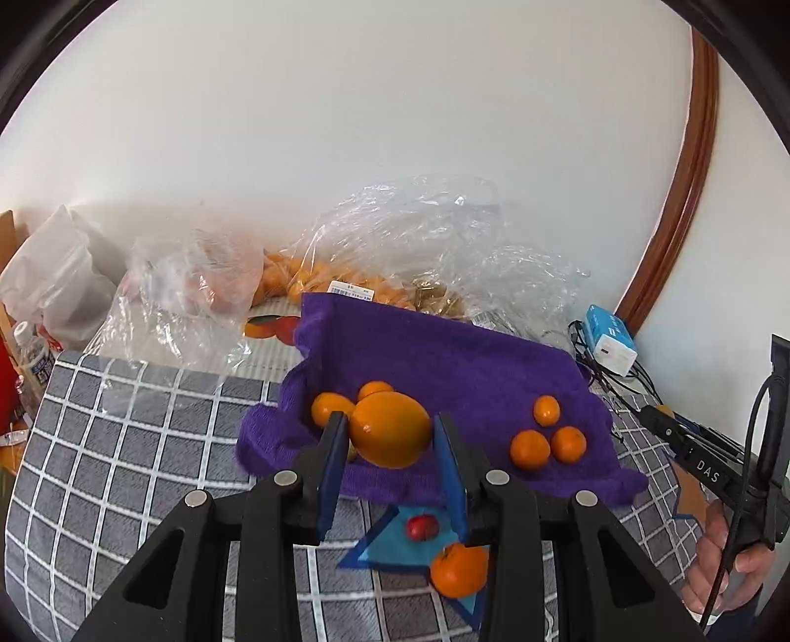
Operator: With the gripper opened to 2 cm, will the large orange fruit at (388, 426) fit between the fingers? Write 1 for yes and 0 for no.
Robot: 0
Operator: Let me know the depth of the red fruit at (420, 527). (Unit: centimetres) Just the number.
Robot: 18.2
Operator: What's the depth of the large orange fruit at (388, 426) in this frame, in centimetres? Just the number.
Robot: 10.8
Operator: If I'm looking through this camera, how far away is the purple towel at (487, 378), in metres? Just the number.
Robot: 0.343
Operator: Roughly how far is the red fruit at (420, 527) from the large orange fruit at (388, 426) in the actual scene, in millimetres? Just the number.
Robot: 124
